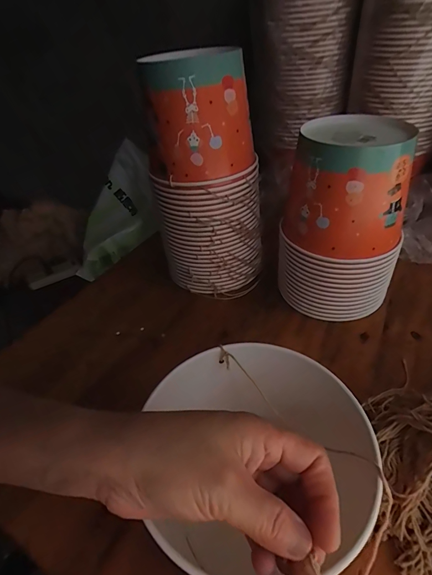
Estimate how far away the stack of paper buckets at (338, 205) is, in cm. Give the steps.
Opposite edges: (359, 115), (329, 321)
Physical size ~ 27.6 cm
Size in pixels = sqrt((359 - 329)**2 + (321 - 115)**2) = 208 px
Focal length ~ 340 px
Distance = focal length * physical size / size in pixels = 340 * 27.6 / 208 = 45.1 cm
